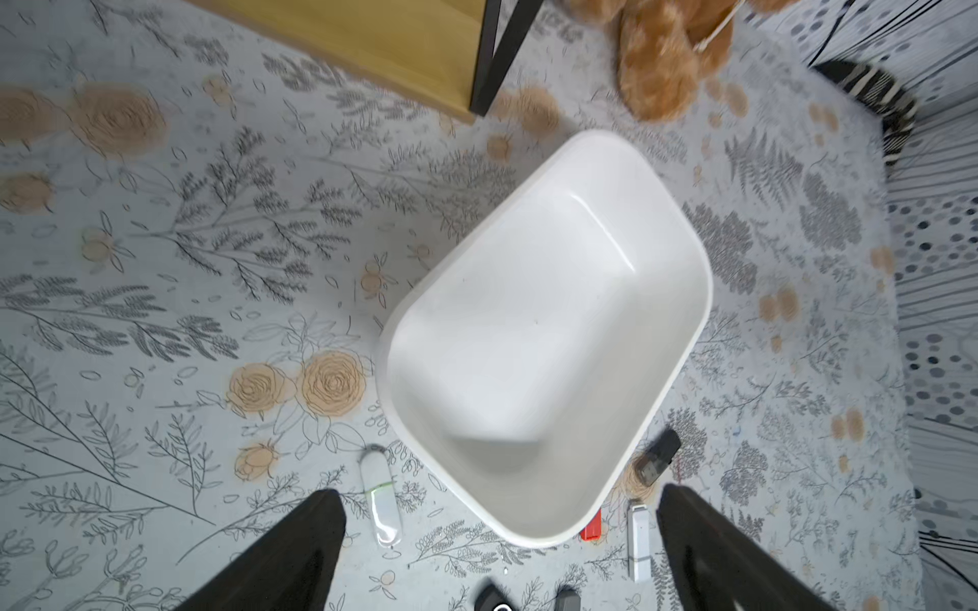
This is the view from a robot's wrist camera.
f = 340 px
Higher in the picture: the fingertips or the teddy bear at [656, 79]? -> The teddy bear at [656, 79] is higher in the picture.
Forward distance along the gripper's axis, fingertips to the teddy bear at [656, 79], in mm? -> Roughly 300 millimeters.
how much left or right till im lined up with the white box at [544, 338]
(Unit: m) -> 0.045 meters to the right, roughly.
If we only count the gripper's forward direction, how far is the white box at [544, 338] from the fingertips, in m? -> 0.176 meters in the pointing direction.
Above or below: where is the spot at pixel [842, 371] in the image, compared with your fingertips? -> The spot at pixel [842, 371] appears above the fingertips in the image.
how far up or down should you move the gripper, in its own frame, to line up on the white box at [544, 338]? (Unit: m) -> The gripper should go 0.062 meters down.
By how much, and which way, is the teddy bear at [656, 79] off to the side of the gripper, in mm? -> Should be 150 millimeters to the right.
